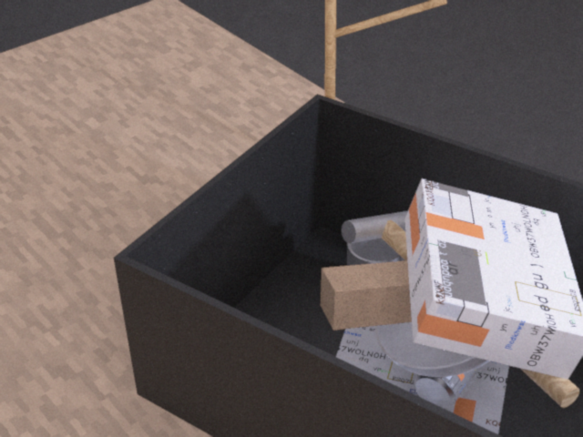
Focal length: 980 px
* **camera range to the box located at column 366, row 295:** 42 inches
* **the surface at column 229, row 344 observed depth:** 40 inches
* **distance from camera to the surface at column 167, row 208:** 58 inches
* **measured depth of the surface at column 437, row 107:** 112 inches
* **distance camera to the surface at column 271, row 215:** 51 inches
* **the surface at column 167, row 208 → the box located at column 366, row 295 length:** 20 inches
